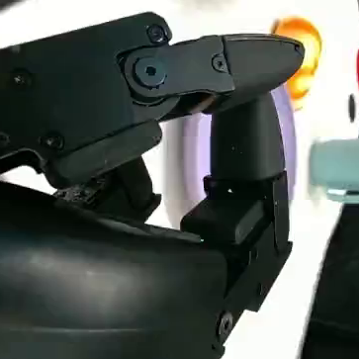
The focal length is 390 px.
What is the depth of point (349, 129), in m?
0.754
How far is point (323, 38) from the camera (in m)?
0.612
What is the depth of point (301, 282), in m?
0.524
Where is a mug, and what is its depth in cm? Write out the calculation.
Location: (350, 168)
Endpoints: (347, 139), (347, 203)
Size in pixels = 203 - 139 = 64 px
Real size ≈ 8.8 cm
Depth = focal length · real size / size in pixels = 390 · 8.8 / 64 = 53.6 cm
